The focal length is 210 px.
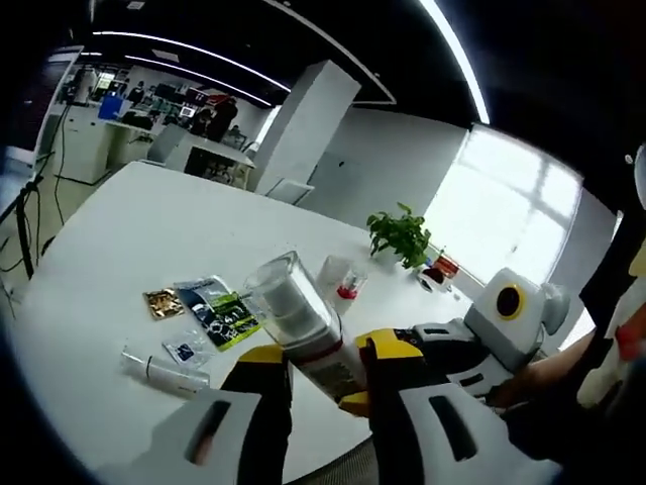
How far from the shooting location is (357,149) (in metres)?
3.387

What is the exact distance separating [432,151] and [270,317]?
3105 mm

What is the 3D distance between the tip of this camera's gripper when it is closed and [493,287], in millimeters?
141

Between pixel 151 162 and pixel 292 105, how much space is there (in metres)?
2.063

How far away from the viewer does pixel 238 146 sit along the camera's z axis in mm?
3489

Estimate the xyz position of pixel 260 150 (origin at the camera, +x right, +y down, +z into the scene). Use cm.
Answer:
(-101.6, -139.3, 292.6)

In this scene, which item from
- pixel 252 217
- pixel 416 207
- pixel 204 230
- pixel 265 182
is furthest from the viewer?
pixel 265 182

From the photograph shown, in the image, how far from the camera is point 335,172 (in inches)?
142.57

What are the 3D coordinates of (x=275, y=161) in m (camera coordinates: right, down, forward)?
(-0.730, -1.115, 2.749)

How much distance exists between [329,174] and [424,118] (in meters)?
1.926

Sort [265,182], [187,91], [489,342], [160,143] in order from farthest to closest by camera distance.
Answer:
[187,91]
[265,182]
[160,143]
[489,342]

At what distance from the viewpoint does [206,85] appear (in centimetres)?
408.5

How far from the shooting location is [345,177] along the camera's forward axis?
11.339ft

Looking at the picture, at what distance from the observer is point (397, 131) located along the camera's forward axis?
291.3cm

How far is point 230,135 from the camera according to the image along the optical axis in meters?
3.387

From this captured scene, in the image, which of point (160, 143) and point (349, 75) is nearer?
point (160, 143)

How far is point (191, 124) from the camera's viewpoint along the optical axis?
8.247ft

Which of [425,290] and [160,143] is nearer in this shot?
[425,290]

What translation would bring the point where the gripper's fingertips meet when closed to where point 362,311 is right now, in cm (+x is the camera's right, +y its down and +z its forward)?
(10.5, 15.4, 47.1)

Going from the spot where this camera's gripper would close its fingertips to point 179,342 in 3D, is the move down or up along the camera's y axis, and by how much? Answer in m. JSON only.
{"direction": "down", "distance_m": 0.099}

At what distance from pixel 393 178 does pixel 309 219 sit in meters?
2.099

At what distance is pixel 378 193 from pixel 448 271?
1.767 m

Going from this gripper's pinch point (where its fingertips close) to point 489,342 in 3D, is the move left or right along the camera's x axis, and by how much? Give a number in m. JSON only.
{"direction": "right", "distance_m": 0.134}

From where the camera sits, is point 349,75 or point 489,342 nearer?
point 489,342

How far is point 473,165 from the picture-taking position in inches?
83.12

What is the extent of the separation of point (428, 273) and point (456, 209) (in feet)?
4.129

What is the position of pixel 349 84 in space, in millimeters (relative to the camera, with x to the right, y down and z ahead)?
(338, -2407, 2610)
